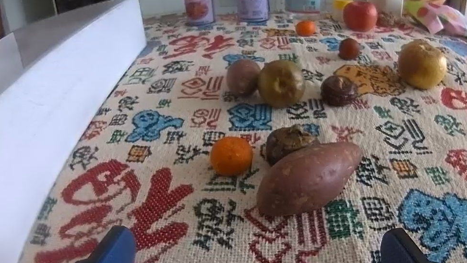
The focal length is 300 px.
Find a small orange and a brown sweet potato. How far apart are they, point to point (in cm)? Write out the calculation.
Small orange: at (231, 154), depth ≈ 21.8 cm
Brown sweet potato: at (308, 177), depth ≈ 17.6 cm
Gap in the image plane ≈ 5.1 cm
Depth gap = 21.8 − 17.6 = 4.2 cm
Total distance = √(gap in the image plane² + depth gap²) = √(5.1² + 4.2²) = 6.6 cm
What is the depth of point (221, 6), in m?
2.708
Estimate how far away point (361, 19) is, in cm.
50.8
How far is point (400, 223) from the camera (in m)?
0.181
